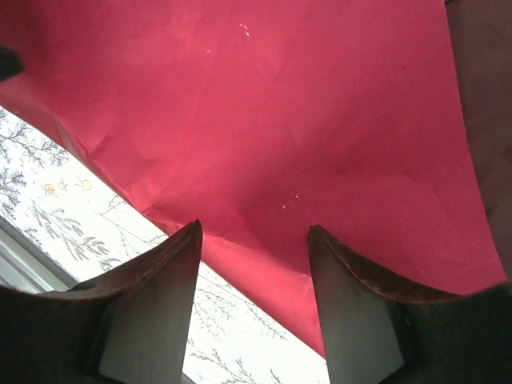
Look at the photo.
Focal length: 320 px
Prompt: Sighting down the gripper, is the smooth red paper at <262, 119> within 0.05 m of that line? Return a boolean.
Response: true

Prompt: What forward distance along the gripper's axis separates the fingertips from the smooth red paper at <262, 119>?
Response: 5.2 cm or so.

